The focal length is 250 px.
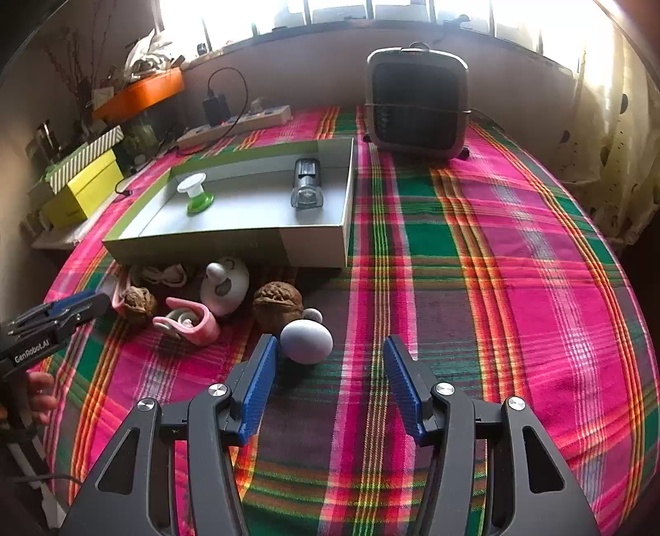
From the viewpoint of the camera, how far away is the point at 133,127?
0.41m

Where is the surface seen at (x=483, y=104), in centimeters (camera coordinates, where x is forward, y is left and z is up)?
(39.8, -35.5, 39.4)

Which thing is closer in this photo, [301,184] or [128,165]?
[301,184]

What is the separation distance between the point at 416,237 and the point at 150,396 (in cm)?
21.4

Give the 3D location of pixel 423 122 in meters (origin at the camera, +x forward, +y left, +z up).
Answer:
(0.220, -0.102, 0.164)

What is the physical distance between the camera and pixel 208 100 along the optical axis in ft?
1.26

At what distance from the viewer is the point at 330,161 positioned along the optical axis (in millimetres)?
246

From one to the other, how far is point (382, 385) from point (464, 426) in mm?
63

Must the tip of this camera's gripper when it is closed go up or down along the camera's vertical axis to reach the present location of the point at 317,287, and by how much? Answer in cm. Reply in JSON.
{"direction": "up", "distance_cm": 3.0}

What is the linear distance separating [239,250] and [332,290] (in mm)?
66

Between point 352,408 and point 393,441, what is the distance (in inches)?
1.03

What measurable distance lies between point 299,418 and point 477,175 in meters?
0.27

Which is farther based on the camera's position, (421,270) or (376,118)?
(376,118)

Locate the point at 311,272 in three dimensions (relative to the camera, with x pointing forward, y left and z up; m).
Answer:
(0.167, 0.011, 0.002)

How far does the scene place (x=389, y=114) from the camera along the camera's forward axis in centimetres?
23.1

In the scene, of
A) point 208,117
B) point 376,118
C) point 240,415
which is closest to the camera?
point 240,415

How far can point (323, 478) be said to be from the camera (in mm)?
88

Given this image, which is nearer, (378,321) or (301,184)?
(378,321)

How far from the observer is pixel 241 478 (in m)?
0.09

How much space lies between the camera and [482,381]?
0.11m

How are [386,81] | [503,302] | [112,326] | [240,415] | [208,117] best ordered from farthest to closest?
[208,117] → [386,81] → [112,326] → [503,302] → [240,415]

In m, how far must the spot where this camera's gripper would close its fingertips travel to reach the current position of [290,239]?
0.07

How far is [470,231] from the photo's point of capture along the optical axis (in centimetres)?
17.6

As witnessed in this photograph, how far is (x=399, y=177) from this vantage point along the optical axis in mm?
235

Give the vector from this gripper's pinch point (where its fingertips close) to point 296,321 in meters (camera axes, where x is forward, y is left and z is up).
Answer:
(-0.011, 0.016, 0.015)

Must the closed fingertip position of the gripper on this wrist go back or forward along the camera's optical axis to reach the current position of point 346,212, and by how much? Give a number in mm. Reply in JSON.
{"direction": "forward", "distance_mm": 26}

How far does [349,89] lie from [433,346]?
0.57 meters
